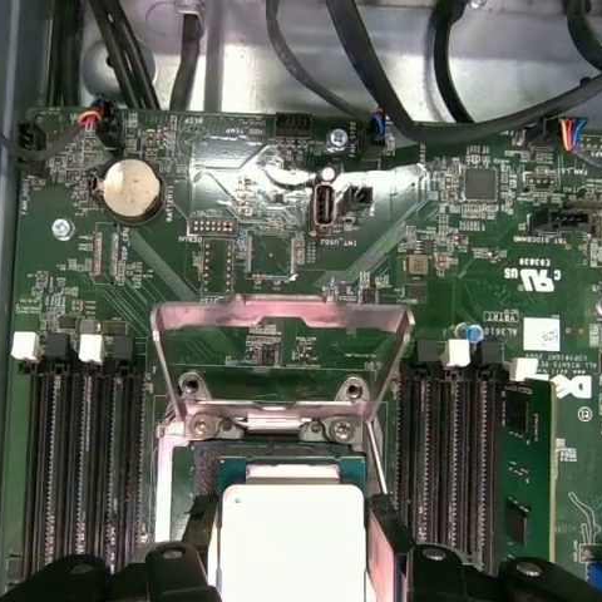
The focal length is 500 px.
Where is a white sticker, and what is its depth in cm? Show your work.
Position in the image: (539, 331)
Endpoints: (523, 334), (559, 334)
Size in pixels = 559 - 523 = 36 px
Real size ≈ 1.3 cm
Distance from the camera = focal length × real size / size in pixels = 500 × 1.3 / 36 = 18.1 cm
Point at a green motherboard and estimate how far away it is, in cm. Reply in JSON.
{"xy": [512, 247], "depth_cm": 17.6}
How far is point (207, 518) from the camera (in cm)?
13.3
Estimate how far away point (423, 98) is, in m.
0.19
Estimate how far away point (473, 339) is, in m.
0.17
